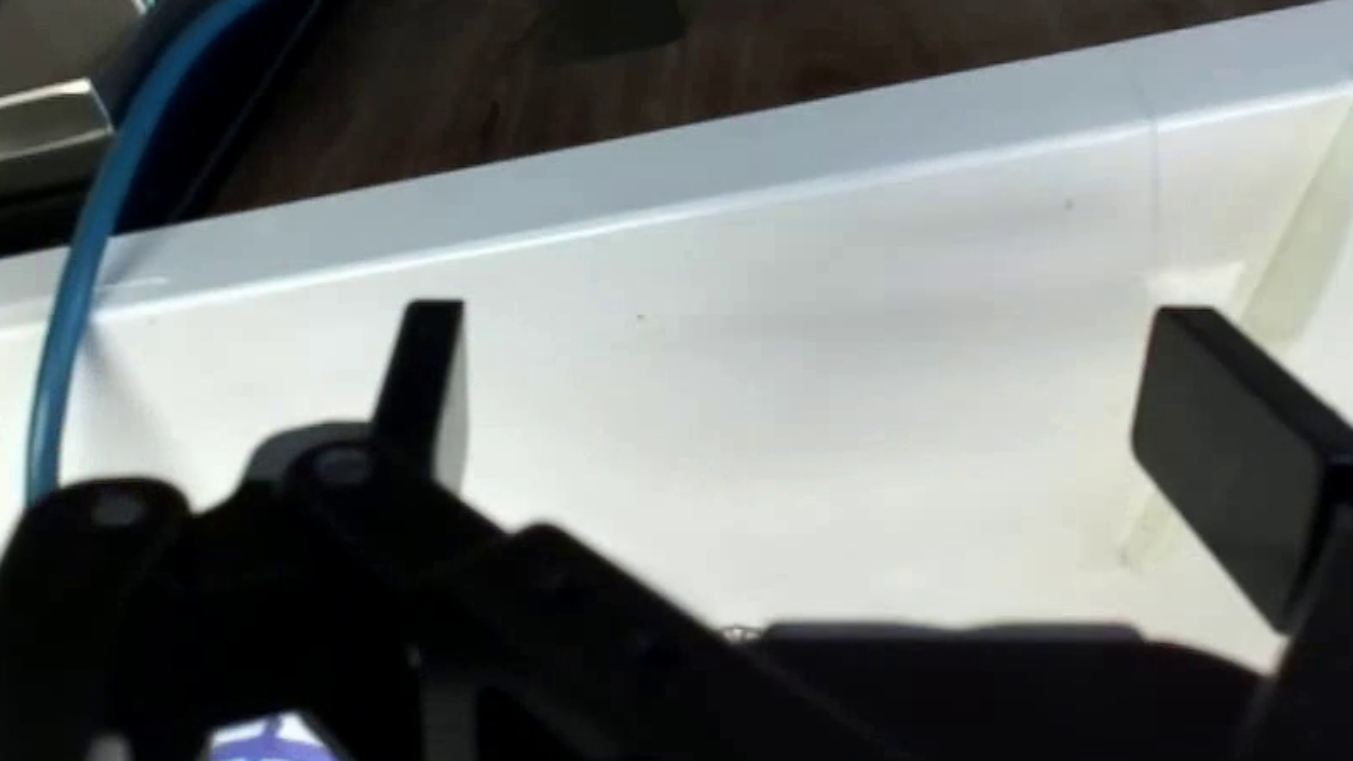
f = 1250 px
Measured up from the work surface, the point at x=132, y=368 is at 0.0 cm.
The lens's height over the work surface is 24.9 cm.
